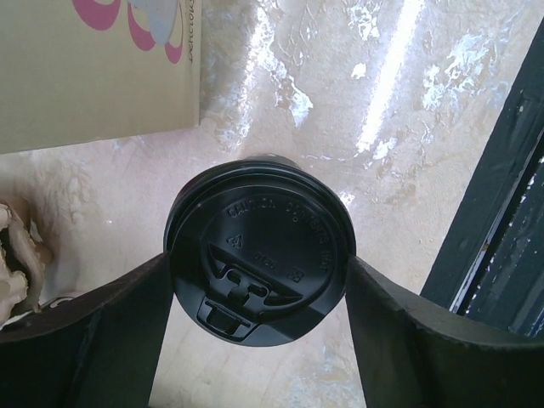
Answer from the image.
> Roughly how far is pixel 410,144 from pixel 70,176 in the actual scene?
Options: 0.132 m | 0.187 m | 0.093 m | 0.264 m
0.264 m
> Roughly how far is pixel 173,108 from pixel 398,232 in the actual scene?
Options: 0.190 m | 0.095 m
0.190 m
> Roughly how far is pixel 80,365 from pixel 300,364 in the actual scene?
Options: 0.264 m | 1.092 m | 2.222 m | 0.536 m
0.264 m
